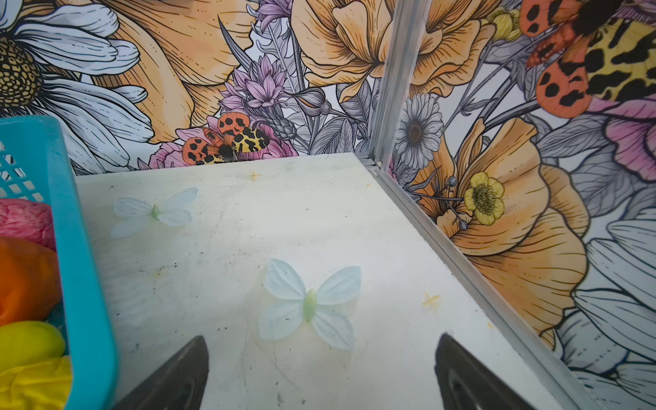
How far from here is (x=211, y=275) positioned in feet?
0.783

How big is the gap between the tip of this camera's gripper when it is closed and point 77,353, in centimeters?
9.3

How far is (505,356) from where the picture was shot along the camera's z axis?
0.656ft

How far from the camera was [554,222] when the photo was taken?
0.236 meters

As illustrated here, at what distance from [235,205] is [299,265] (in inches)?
5.29

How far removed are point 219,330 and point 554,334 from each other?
0.345 metres

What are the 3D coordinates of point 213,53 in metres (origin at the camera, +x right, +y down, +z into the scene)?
(-0.160, -0.226, 0.339)

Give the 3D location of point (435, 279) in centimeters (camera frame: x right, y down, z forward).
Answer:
(12.6, 6.4, 25.4)

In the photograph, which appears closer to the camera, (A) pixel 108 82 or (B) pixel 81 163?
(A) pixel 108 82

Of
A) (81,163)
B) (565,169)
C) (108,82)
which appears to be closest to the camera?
(565,169)

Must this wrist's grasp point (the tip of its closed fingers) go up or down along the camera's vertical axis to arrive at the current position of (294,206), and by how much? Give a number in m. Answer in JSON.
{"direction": "up", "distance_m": 0.065}

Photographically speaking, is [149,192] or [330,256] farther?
[149,192]

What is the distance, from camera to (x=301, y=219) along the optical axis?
12.32 inches

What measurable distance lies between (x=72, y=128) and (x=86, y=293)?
386mm

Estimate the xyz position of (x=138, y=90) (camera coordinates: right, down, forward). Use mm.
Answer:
(-269, -176, 339)

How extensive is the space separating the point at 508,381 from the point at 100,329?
0.272 m

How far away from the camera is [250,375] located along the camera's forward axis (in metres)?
0.178

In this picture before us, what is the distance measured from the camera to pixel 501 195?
0.284 m

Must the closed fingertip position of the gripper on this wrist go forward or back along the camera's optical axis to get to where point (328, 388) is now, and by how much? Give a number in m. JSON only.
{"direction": "forward", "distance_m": 0.081}

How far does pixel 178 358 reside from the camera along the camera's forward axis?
0.263 feet

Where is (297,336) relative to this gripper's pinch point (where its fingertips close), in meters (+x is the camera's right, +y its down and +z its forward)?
(-0.020, 0.047, 0.107)

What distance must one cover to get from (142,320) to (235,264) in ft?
0.290

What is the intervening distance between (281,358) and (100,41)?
424 mm

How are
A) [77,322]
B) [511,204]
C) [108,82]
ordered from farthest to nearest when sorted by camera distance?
[108,82], [511,204], [77,322]

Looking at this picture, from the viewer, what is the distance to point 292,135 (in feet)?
1.471

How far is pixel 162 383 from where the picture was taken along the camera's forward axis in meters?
0.069
